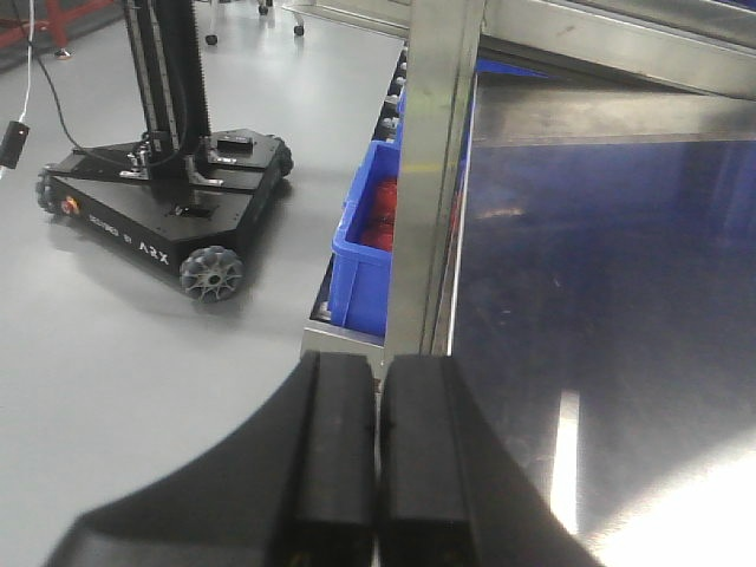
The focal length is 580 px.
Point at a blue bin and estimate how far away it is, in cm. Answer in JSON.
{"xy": [358, 298], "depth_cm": 79.1}
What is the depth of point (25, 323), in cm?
143.6
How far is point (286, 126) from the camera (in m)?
2.688
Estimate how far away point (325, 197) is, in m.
2.119
